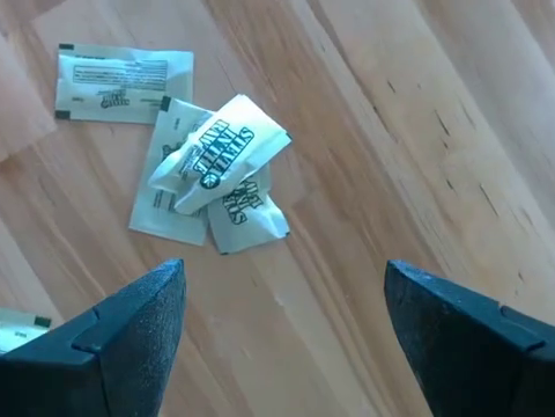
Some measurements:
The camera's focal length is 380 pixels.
1. Looking at this photo, what's the depth of point (x=172, y=127), in centimeters? Round it. Tell me briefly.
17 cm or so.
2. What's the depth of point (x=227, y=129) in this frame, in centimeters? Round it. Tell me briefly.
Roughly 17 cm from the viewpoint.
3. Quick one: depth of point (x=546, y=194), in centimeters? Round it. Tell me briefly.
Estimated at 19 cm.
4. camera to point (x=241, y=80) distance pls
I need it in centimeters. Round it. Tell me briefly.
Estimated at 18 cm.
